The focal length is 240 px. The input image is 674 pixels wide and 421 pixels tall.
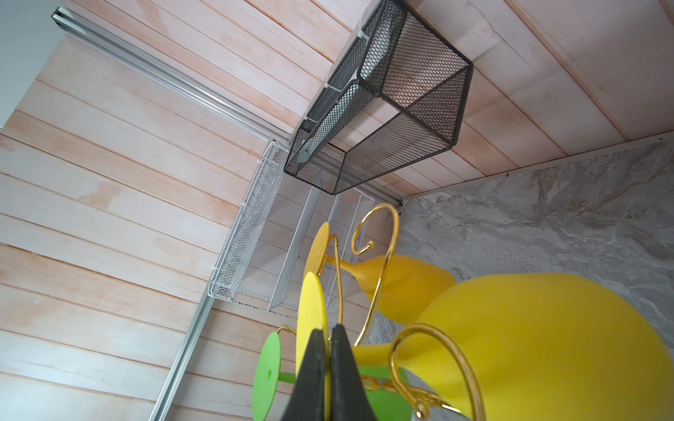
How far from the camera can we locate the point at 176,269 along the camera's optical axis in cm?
56.4

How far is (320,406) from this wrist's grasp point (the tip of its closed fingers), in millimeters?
34

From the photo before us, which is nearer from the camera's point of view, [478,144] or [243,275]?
[478,144]

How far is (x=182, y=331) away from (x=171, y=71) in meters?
0.58

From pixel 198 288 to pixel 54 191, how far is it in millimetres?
353

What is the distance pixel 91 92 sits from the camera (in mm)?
539

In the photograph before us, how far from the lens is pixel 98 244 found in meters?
0.52

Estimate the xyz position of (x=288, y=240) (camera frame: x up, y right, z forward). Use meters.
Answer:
(-0.083, -0.098, 0.648)

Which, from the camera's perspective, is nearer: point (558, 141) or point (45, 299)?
point (558, 141)

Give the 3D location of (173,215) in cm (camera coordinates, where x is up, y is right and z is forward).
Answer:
(-1.9, -36.4, 57.2)

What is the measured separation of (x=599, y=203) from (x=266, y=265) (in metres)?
0.63

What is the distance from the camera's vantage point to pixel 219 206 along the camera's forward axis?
61.0cm

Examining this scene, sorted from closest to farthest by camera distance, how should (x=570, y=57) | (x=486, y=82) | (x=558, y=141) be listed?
(x=570, y=57) → (x=486, y=82) → (x=558, y=141)

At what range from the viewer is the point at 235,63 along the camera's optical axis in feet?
1.63

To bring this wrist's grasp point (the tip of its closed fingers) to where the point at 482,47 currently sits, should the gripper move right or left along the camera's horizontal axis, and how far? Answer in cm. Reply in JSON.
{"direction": "right", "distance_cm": 21.2}

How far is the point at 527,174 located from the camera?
0.43 meters

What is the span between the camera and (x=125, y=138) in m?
0.55

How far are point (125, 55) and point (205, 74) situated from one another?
0.18m

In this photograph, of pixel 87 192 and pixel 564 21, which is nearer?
pixel 564 21

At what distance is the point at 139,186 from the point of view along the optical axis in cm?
55.5

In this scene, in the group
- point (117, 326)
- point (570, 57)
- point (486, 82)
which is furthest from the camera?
point (117, 326)

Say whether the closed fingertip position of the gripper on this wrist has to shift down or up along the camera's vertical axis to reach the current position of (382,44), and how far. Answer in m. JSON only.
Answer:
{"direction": "up", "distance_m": 0.205}

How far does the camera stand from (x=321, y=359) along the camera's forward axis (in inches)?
2.98

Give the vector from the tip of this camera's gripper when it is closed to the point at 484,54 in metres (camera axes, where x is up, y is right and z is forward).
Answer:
(0.245, 0.219, 0.224)

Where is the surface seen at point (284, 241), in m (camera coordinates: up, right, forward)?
(-0.086, -0.107, 0.645)

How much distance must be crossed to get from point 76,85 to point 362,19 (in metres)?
0.65

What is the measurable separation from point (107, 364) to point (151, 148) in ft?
1.50
